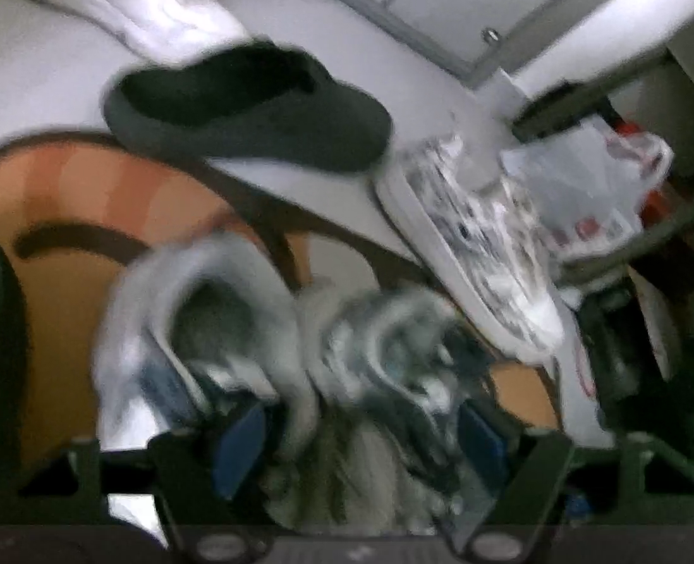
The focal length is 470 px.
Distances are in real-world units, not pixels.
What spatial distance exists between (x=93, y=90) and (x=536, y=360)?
1.695 feet

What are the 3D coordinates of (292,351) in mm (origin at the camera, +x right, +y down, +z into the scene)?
(-26, 33, 223)

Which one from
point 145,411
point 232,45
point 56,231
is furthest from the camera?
point 232,45

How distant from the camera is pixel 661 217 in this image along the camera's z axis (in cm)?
68.6

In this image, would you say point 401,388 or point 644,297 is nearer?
point 401,388

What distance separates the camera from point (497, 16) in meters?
0.70

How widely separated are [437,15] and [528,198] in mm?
453

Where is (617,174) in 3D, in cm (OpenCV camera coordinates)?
(39.5, -16.2, 59.7)

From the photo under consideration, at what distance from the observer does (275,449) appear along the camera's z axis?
17.3 centimetres

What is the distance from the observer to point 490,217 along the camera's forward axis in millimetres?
432

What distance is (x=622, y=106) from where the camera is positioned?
2.611ft

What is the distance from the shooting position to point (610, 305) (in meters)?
0.64

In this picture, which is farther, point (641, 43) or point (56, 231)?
point (641, 43)

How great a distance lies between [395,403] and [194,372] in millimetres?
96

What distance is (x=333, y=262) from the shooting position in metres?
0.41

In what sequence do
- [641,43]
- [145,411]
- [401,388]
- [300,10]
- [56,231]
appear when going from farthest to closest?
[641,43] → [300,10] → [56,231] → [401,388] → [145,411]

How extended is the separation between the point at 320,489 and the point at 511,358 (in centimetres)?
32.4

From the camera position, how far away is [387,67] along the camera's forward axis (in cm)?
66.3

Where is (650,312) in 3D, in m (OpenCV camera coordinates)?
(0.462, 0.042, 0.610)

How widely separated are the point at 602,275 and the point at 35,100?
30.05 inches

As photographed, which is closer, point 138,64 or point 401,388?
point 401,388

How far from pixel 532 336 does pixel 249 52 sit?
393 millimetres

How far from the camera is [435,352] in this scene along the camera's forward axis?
0.26 metres
